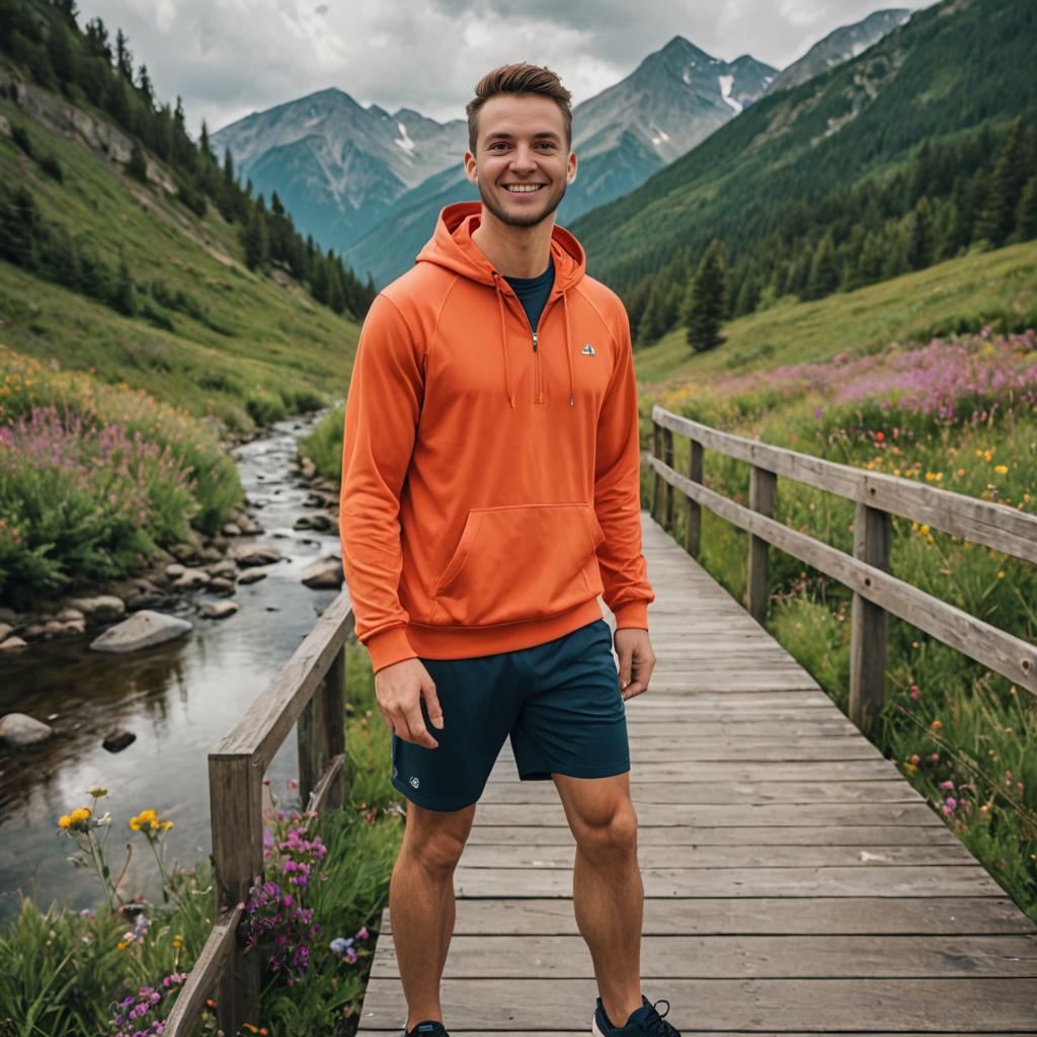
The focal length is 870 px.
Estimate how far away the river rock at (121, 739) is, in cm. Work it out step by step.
Edges: (105, 750), (131, 731)
Real size ≈ 24.0 cm
Size in the image = √((131 − 105)² + (750 − 731)²) = 32 px
Depth = focal length × real size ÷ size in the image = 870 × 24.0 ÷ 32 = 652.5 cm
